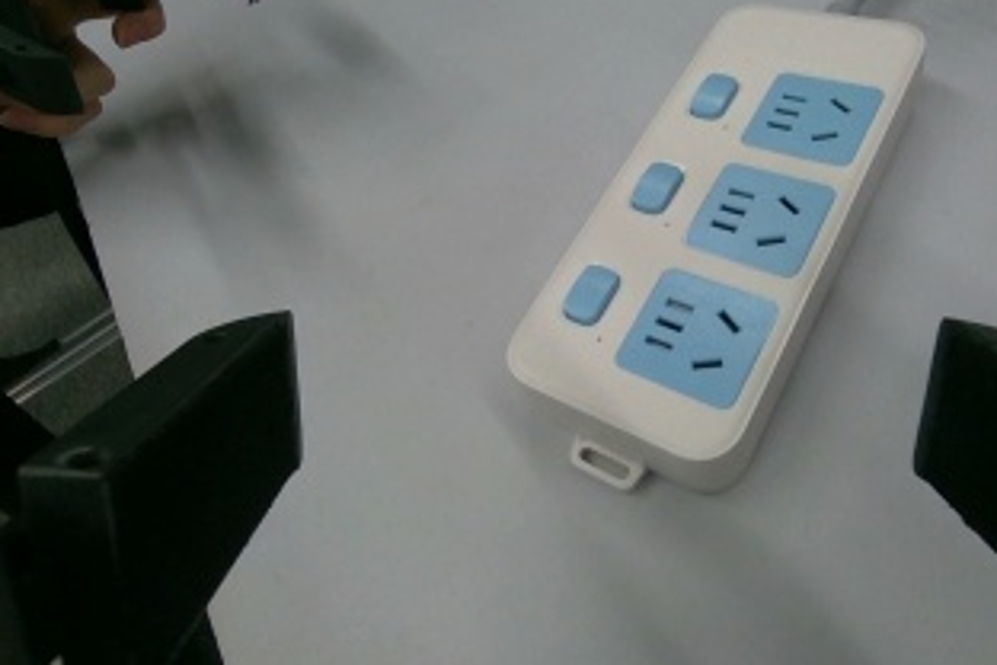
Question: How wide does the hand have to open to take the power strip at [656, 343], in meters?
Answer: 0.071 m

